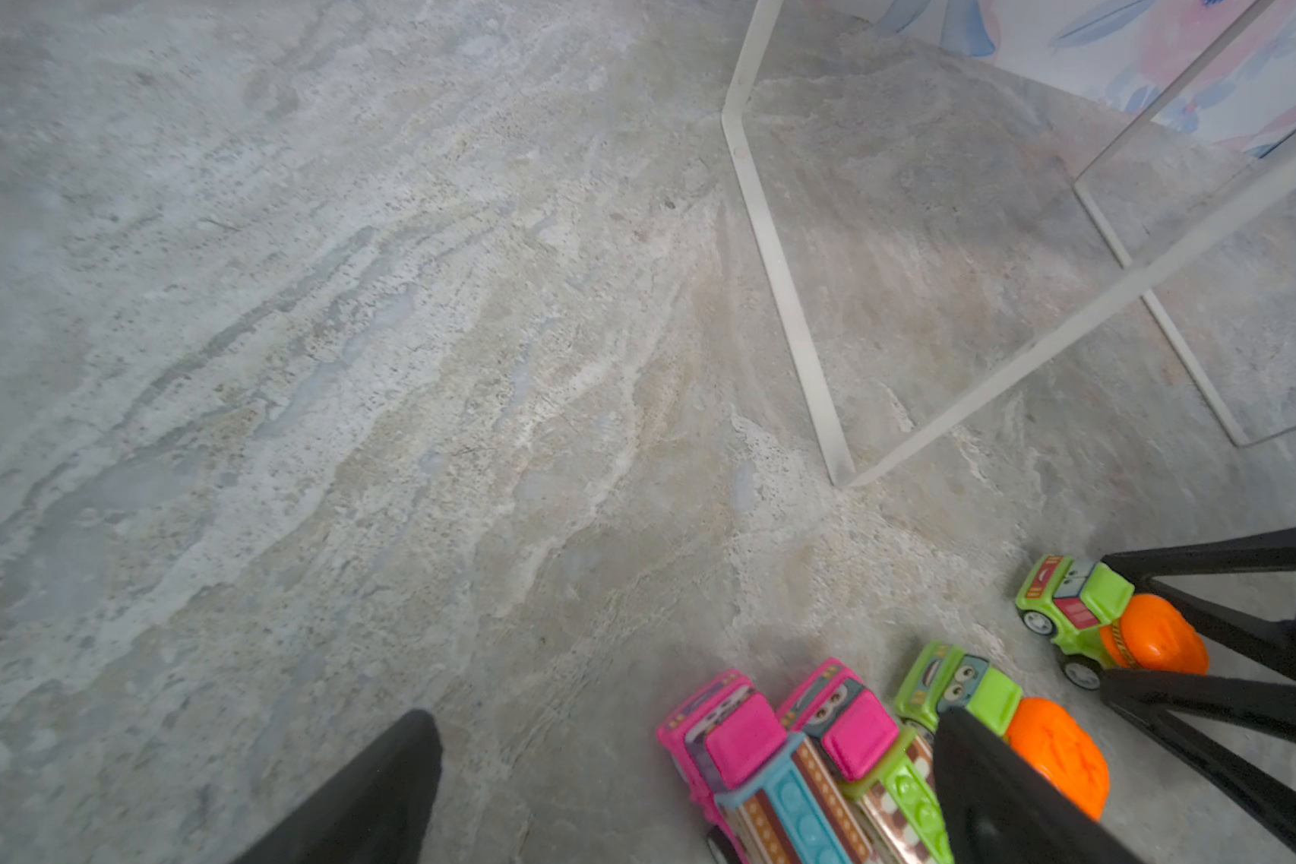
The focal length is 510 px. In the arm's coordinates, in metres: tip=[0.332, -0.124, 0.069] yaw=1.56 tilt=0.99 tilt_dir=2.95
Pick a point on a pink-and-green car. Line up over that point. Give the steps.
Pink-and-green car: pixel (861, 741)
Where the gripper would land: (624, 738)
Gap right in the picture ≈ 0.058 m
Gap up in the picture ≈ 0.000 m
Picture right, in the arm's axes = (cos(yaw), sin(yaw)) = (cos(1.56), sin(1.56)) = (0.011, 1.000)
Picture up, in the arm's axes = (-sin(yaw), cos(yaw)) = (-1.000, 0.011)
Move = gap right × picture right + gap up × picture up = 0.058 × (0.011, 1.000) + 0.000 × (-1.000, 0.011) = (0.001, 0.058) m
Target = tip + move = (0.332, -0.124) + (0.001, 0.058) = (0.333, -0.066) m
Distance to move = √(0.001² + 0.058²) = 0.058 m
Already lined up (within 0.02 m)? 0.058 ≥ 0.02, so no
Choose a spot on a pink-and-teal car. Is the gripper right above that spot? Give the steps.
Pink-and-teal car: pixel (750, 771)
Where the gripper would land: (624, 738)
Gap right in the picture ≈ 0.026 m
Gap up in the picture ≈ -0.007 m
Picture right, in the arm's axes = (cos(yaw), sin(yaw)) = (cos(1.56), sin(1.56)) = (0.011, 1.000)
Picture up, in the arm's axes = (-sin(yaw), cos(yaw)) = (-1.000, 0.011)
Move = gap right × picture right + gap up × picture up = 0.026 × (0.011, 1.000) + (-0.007) × (-1.000, 0.011) = (0.007, 0.026) m
Target = tip + move = (0.332, -0.124) + (0.007, 0.026) = (0.339, -0.098) m
Distance to move = √(0.007² + 0.026²) = 0.027 m
Lined up (within 0.02 m)? 0.027 ≥ 0.02, so no
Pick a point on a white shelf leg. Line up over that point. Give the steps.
White shelf leg: pixel (783, 291)
Where the gripper would land: (624, 738)
Gap right in the picture ≈ 0.064 m
Gap up in the picture ≈ 0.171 m
Picture right, in the arm's axes = (cos(yaw), sin(yaw)) = (cos(1.56), sin(1.56)) = (0.011, 1.000)
Picture up, in the arm's axes = (-sin(yaw), cos(yaw)) = (-1.000, 0.011)
Move = gap right × picture right + gap up × picture up = 0.064 × (0.011, 1.000) + 0.171 × (-1.000, 0.011) = (-0.170, 0.066) m
Target = tip + move = (0.332, -0.124) + (-0.170, 0.066) = (0.162, -0.058) m
Distance to move = √((-0.170)² + 0.066²) = 0.182 m
Already lined up (within 0.02 m)? 0.182 ≥ 0.02, so no
